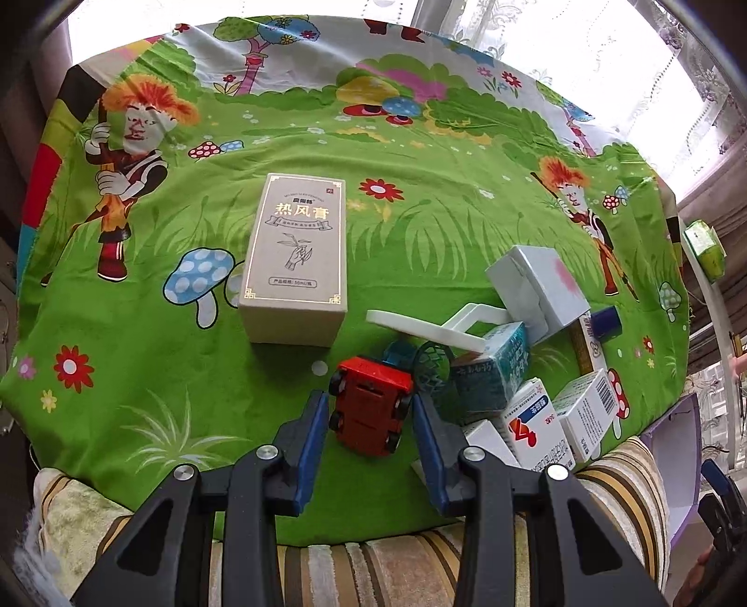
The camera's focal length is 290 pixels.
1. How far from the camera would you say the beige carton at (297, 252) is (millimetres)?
138
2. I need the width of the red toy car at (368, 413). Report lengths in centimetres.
3.5
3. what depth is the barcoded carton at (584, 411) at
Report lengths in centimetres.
14.7
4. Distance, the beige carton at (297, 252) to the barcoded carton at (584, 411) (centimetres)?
20.4
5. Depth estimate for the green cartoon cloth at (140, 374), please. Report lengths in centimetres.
13.2
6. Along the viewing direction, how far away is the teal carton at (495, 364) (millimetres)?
129
